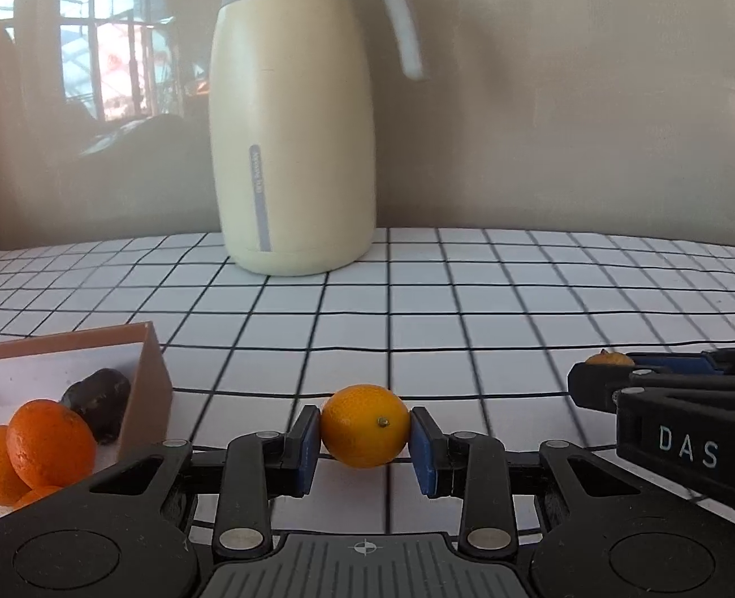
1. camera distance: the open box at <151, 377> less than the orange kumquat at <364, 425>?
Nope
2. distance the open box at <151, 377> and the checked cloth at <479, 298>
8.7 in
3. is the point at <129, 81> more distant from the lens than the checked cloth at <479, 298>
Yep
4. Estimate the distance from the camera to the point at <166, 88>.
15.3 in
